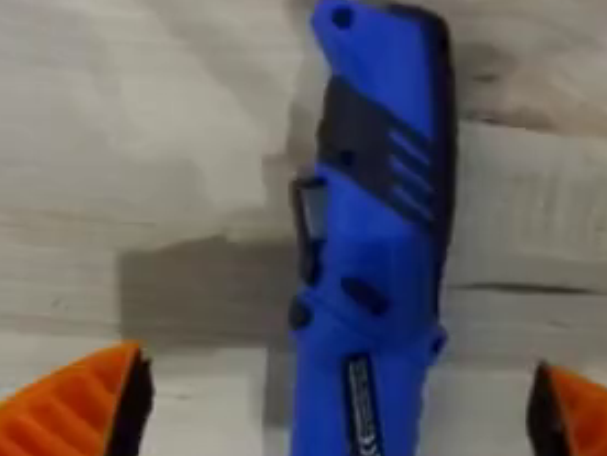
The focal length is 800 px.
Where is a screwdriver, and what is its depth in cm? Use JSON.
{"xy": [366, 335], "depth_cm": 27.2}
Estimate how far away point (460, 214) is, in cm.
30.5
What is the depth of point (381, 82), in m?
0.254
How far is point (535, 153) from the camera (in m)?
0.302
